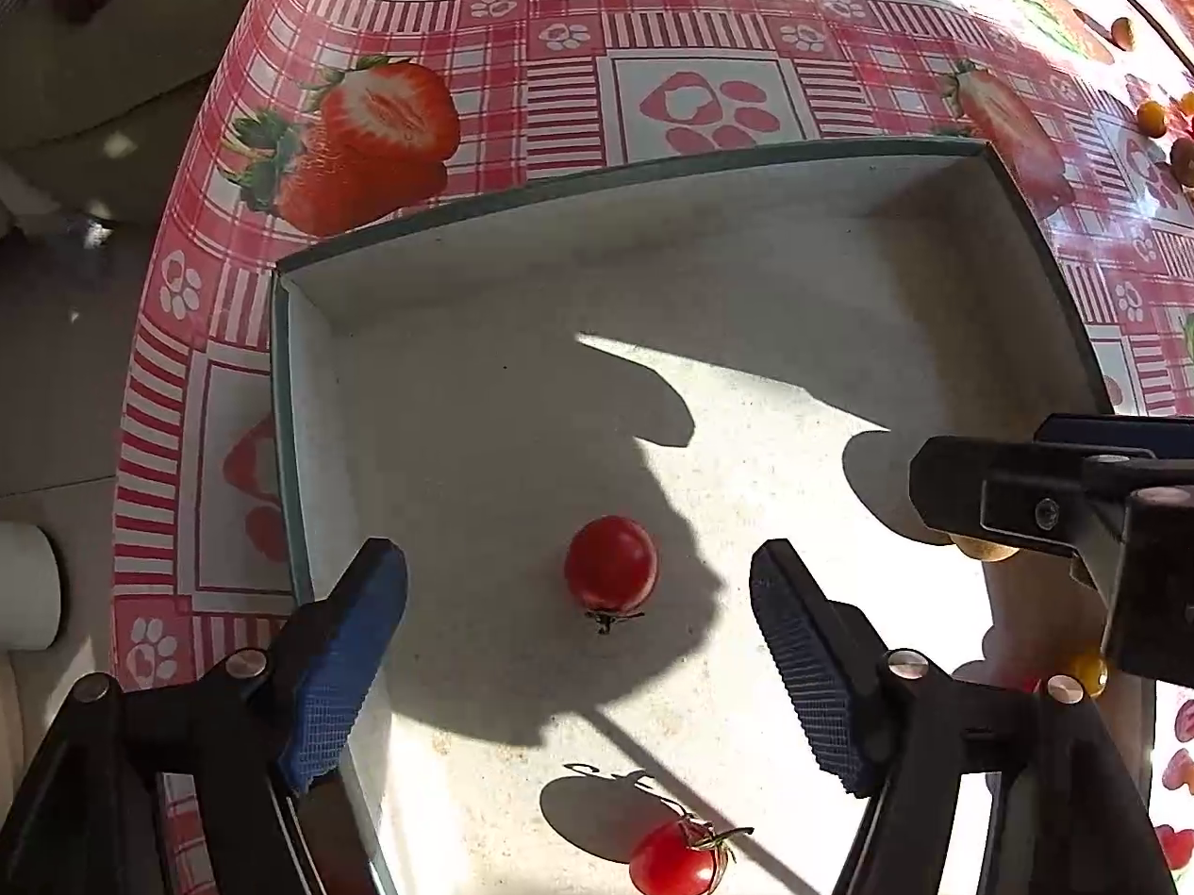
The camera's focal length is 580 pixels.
**What is the distance between the red cherry tomato at column 610, row 559 and the shallow rectangular white tray at column 725, row 351, measured point to point? Answer in cm. No need to be exact. Use a full sentence.**
As the crow flies, the red cherry tomato at column 610, row 559 to the shallow rectangular white tray at column 725, row 351 is 7 centimeters.

**check: width of the red cherry tomato at column 610, row 559 < 1 centimeter? Reply YES or NO.**
NO

